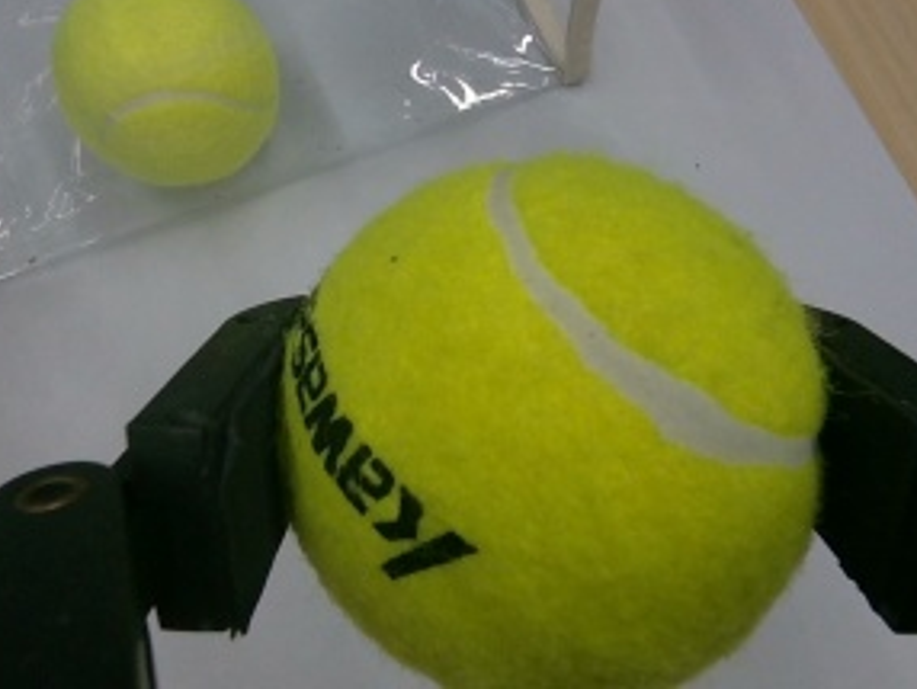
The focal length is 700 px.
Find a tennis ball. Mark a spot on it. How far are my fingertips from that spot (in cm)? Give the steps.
Where the fingertips would meet: at (531, 344), depth ≈ 11.2 cm
Tennis ball: at (556, 395), depth ≈ 6.4 cm
Forward = object depth − fingertip depth = 6.4 − 11.2 = -4.8 cm
Right of the fingertips ≈ -0.2 cm
Down from the fingertips ≈ 0.2 cm
Total distance = √(forward² + right² + down²) = √((-4.8)² + (-0.2)² + 0.2²) = 4.8 cm
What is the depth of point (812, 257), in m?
0.277
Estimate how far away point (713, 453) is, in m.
0.064
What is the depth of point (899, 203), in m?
0.290
